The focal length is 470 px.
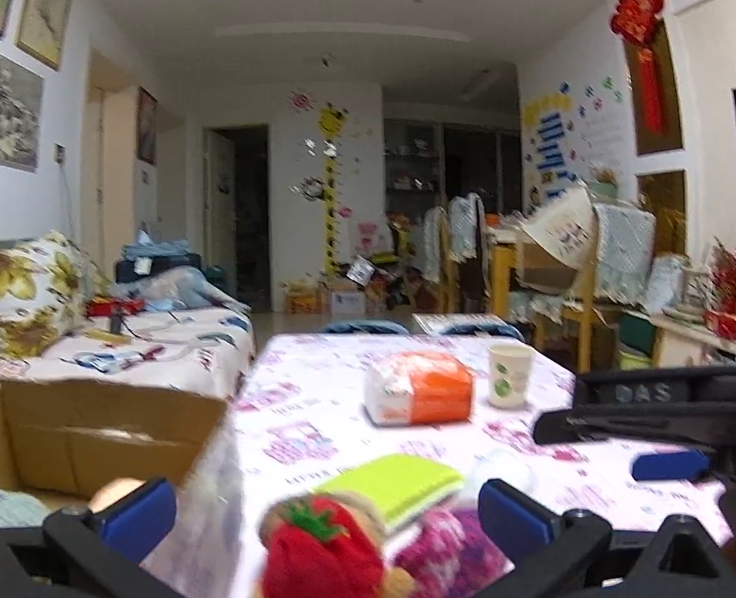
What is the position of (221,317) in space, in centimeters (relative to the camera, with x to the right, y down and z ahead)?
(-47.4, 5.3, 149.5)

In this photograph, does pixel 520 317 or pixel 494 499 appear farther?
pixel 520 317

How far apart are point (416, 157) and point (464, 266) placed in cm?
218.7

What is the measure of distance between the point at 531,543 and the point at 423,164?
4.177 metres

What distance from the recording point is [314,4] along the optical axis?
2218mm

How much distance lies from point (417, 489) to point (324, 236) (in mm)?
3448

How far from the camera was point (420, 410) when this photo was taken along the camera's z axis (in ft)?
1.504

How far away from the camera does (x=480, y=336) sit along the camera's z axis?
3.295ft

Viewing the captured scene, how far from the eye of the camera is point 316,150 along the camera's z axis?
11.825 feet

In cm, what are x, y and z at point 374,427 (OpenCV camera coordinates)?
(0.7, 12.6, 45.7)

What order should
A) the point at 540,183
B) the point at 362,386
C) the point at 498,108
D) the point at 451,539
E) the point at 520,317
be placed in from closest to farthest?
the point at 451,539 < the point at 362,386 < the point at 520,317 < the point at 540,183 < the point at 498,108

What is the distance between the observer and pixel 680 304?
136.7 centimetres

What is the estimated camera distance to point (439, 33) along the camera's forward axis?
102.18 inches

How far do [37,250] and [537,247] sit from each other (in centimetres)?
171.7

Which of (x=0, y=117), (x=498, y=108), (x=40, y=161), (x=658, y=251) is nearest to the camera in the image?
(x=0, y=117)

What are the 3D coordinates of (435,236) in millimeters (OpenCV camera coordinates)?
(352, -333, 2468)

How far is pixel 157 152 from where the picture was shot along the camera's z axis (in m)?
2.953

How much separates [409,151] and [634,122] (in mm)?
2452

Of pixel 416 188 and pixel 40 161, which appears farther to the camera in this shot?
pixel 416 188

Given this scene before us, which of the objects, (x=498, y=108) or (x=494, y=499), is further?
(x=498, y=108)

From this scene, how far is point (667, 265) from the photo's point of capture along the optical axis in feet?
5.043

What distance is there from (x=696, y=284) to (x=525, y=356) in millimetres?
1277

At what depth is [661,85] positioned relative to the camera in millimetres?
1548
